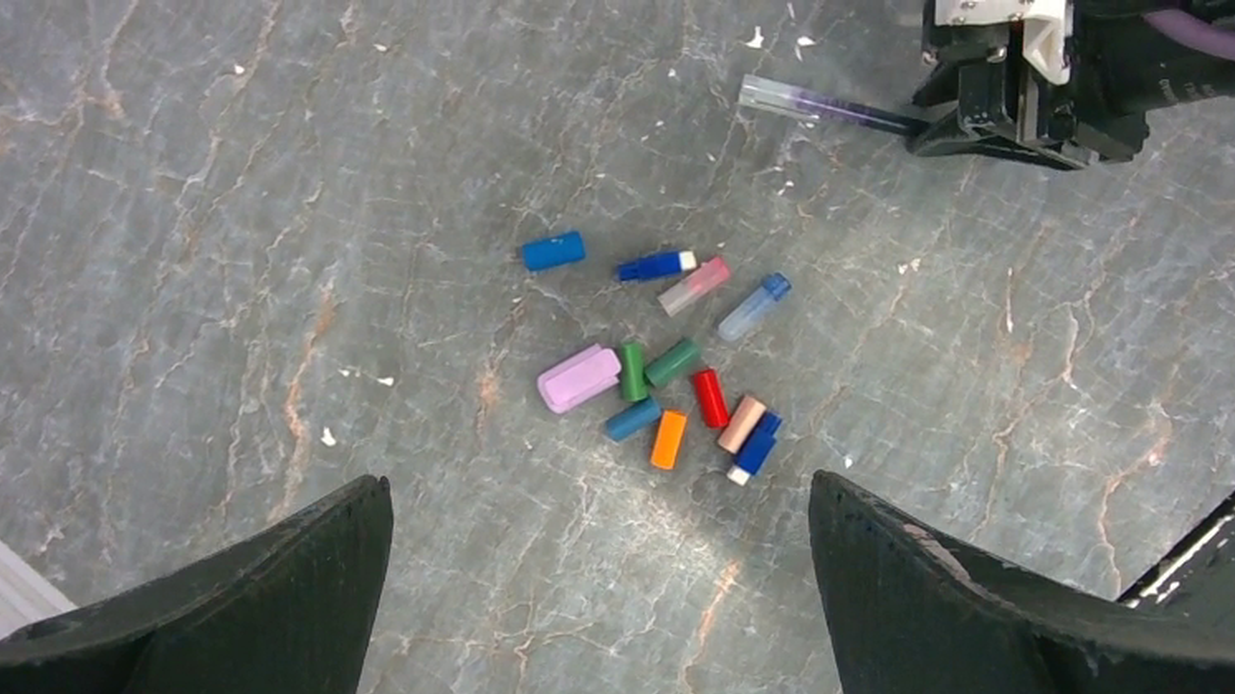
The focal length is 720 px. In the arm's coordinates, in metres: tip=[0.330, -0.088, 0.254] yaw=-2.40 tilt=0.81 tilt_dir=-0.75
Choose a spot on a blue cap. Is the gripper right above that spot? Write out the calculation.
Blue cap: pixel (777, 285)
Going straight down, the gripper lands at: (641, 401)
Error right in the picture ~ 0.071 m
Error up in the picture ~ 0.060 m
Picture right, in the arm's axes = (cos(yaw), sin(yaw)) = (cos(-2.40), sin(-2.40)) = (-0.737, -0.675)
Picture up, in the arm's axes = (-sin(yaw), cos(yaw)) = (0.675, -0.737)
Move = error right * picture right + error up * picture up = 0.071 * (-0.737, -0.675) + 0.060 * (0.675, -0.737) = (-0.012, -0.092) m
Target = tip + move = (0.330, -0.088) + (-0.012, -0.092) = (0.318, -0.180) m
Distance to move = sqrt((-0.012)**2 + (-0.092)**2) = 0.093 m
Lined up (within 0.02 m)? 0.093 >= 0.02, so no
